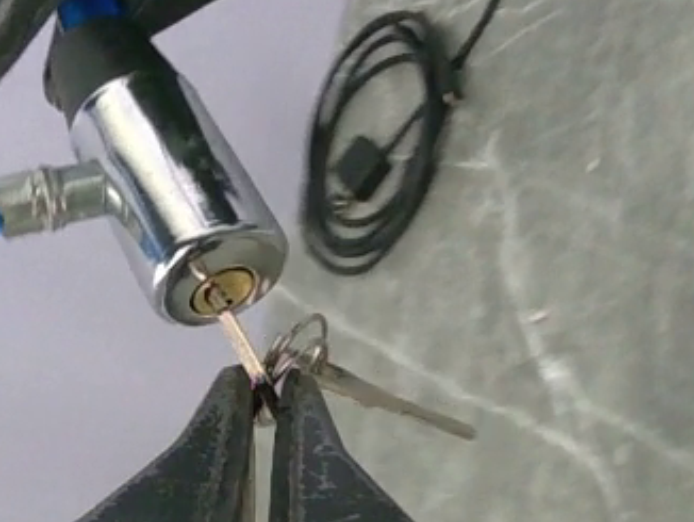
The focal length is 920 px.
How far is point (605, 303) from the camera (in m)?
0.415
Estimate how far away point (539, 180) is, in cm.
47.4
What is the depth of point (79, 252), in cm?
59.2
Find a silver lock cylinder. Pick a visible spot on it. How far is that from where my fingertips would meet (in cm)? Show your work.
Where the fingertips would meet: pixel (277, 384), depth ≈ 14.9 cm
Silver lock cylinder: pixel (201, 237), depth ≈ 14.9 cm
Forward = object depth − fingertip depth = 14.9 − 14.9 = 0.0 cm
Right of the fingertips ≈ -1.2 cm
Down from the fingertips ≈ -2.4 cm
Distance = √(forward² + right² + down²) = √(0.0² + (-1.2)² + (-2.4)²) = 2.7 cm
